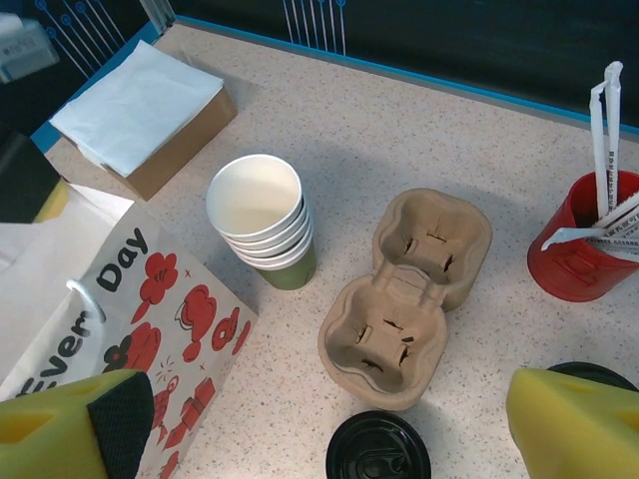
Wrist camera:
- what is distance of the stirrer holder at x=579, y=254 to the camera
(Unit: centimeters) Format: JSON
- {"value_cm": 35.6}
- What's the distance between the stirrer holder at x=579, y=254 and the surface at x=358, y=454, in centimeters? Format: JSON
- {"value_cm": 27.3}
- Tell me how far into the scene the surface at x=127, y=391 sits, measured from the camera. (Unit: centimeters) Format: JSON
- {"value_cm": 8.3}
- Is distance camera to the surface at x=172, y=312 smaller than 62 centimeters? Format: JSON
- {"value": true}
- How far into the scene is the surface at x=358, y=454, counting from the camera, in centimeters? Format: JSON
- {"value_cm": 35.5}
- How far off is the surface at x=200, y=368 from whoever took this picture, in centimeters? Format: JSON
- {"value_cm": 37.9}
